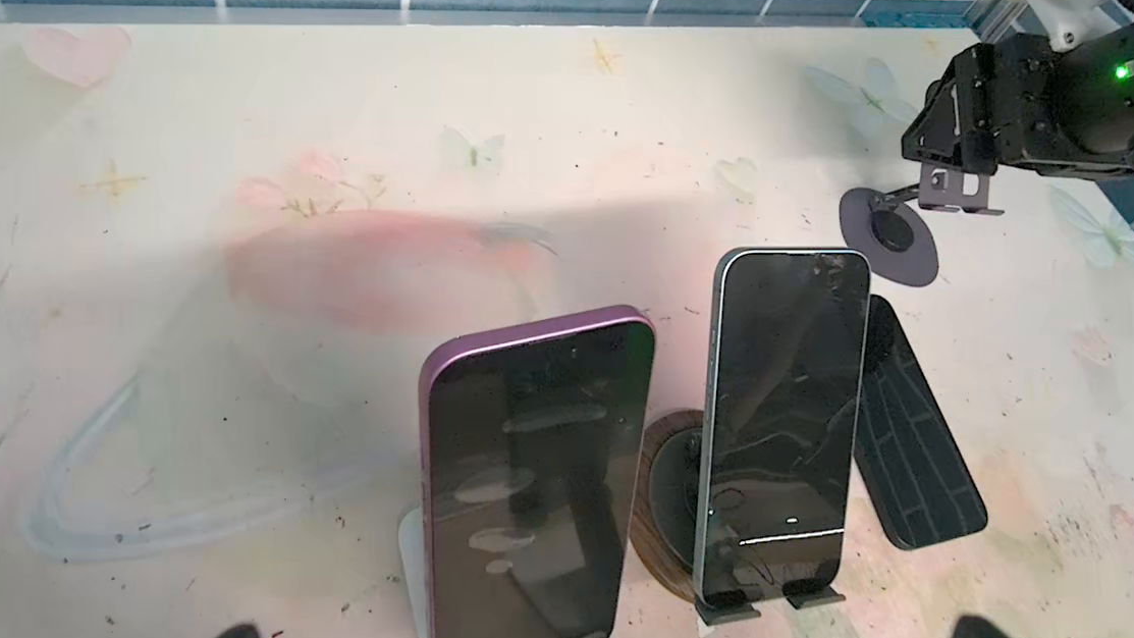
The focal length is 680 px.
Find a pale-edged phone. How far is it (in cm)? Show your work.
Pixel: (786, 313)
Opposite edges: (768, 597), (793, 249)
Size in the image = √((793 − 768)² + (597 − 249)²) = 349 px
True size ≈ 14.4 cm
Depth = focal length × true size ÷ size in the image = 680 × 14.4 ÷ 349 = 28.1 cm
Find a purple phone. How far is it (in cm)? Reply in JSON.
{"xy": [535, 393], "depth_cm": 19.2}
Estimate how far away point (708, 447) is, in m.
0.278
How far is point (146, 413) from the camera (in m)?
0.305
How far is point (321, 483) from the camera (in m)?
0.311
